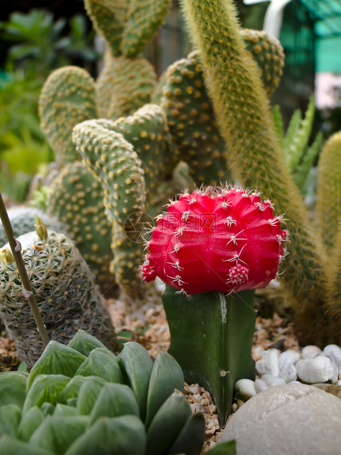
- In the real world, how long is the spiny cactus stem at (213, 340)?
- 1.8 inches
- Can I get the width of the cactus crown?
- 1.9 inches
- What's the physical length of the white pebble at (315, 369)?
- 0.6 inches
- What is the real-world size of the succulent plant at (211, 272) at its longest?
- 3.1 inches
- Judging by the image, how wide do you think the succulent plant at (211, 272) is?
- 1.7 inches
